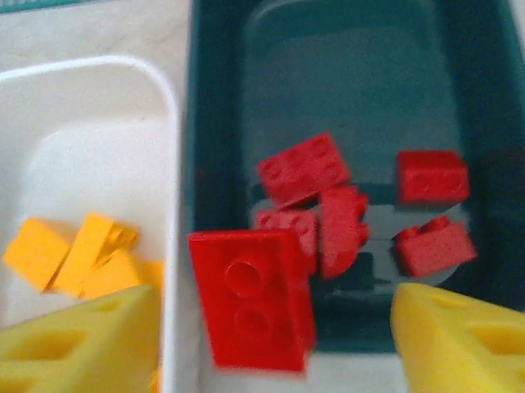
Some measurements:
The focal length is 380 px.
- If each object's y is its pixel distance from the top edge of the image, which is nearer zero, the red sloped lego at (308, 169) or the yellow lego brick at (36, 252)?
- the red sloped lego
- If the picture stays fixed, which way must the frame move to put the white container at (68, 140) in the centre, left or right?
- left
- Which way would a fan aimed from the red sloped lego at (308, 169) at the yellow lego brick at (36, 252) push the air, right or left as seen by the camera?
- left
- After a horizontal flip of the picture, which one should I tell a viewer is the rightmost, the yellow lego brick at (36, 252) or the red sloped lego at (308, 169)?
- the yellow lego brick
